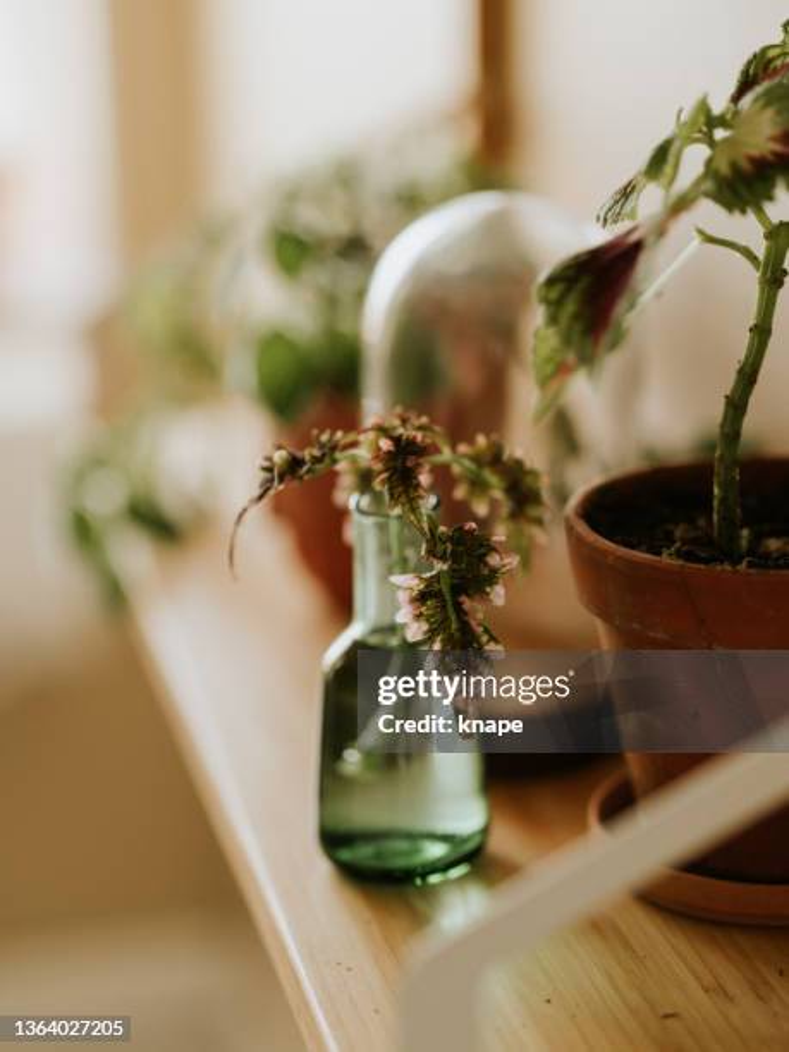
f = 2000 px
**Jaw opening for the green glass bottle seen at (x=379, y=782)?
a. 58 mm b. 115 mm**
a. 58 mm

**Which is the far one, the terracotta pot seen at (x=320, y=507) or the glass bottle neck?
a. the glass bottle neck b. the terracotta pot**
b. the terracotta pot

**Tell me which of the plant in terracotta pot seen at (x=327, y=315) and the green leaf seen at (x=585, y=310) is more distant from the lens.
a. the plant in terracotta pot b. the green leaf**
a. the plant in terracotta pot

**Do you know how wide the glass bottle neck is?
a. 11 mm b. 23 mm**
b. 23 mm

